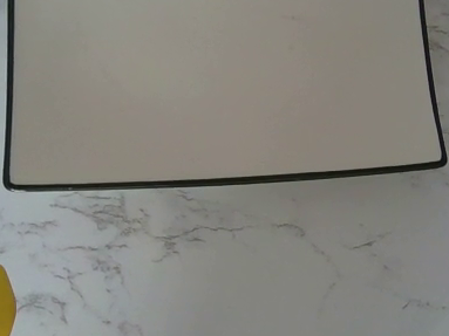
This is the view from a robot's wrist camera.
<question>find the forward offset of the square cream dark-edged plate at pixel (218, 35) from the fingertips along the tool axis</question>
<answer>182 mm in the pointing direction.</answer>
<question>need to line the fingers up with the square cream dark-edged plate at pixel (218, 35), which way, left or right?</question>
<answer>Pretty sure it's left.</answer>
